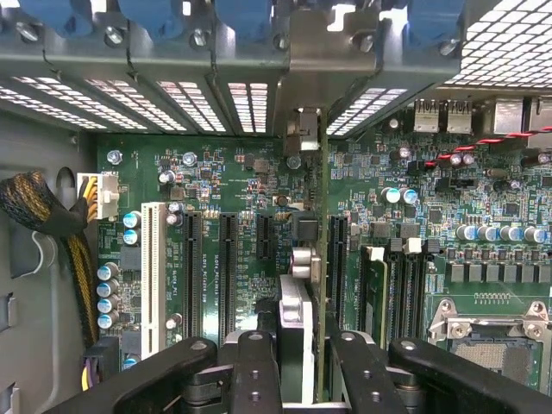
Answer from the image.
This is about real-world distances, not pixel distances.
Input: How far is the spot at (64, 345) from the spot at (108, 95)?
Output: 5.4 inches
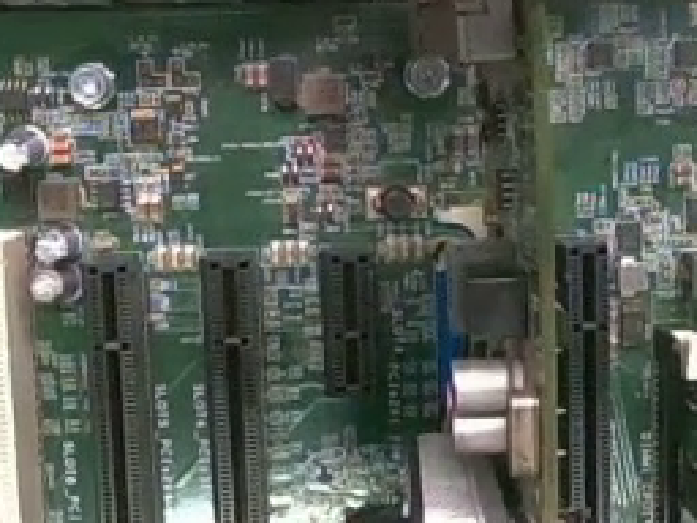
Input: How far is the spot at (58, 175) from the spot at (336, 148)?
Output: 1.9 inches
